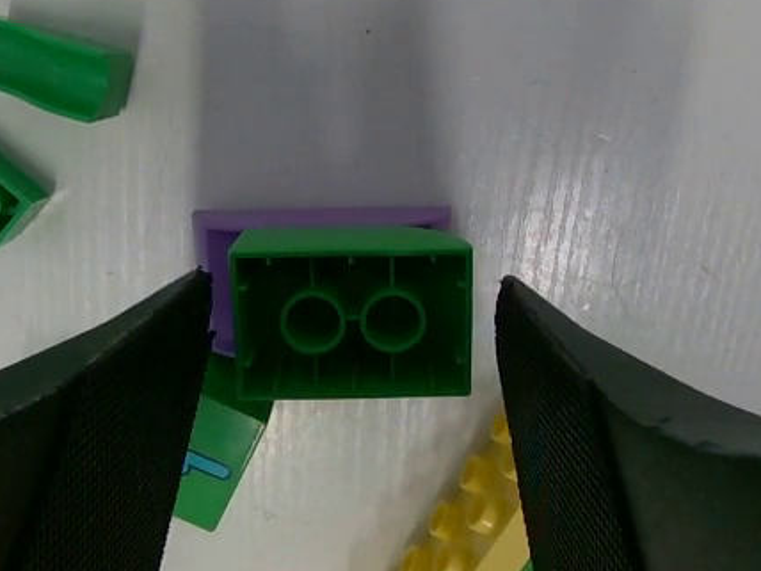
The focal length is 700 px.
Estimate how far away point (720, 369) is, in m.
0.185
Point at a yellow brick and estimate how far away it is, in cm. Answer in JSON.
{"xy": [456, 557], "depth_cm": 17.0}
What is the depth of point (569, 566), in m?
0.091
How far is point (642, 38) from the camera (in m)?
0.166
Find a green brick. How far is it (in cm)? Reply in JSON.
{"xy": [351, 322], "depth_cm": 14.3}
